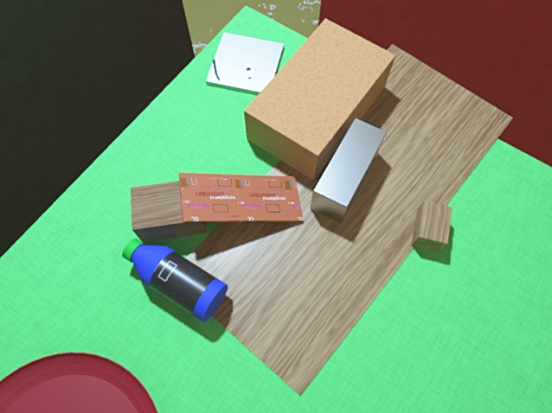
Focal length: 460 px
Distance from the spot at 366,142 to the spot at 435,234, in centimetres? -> 16 cm.
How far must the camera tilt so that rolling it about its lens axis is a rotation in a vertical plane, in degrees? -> 67°.
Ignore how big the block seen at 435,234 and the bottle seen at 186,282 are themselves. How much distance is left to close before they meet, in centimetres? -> 26 cm.
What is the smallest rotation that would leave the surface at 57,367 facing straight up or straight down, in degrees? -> 32°.
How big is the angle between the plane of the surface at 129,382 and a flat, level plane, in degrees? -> 37°.
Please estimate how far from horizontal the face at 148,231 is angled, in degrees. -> 89°.
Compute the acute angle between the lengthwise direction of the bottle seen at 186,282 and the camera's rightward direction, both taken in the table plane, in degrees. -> 32°.
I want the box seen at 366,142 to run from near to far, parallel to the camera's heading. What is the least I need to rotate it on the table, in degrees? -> 28°.
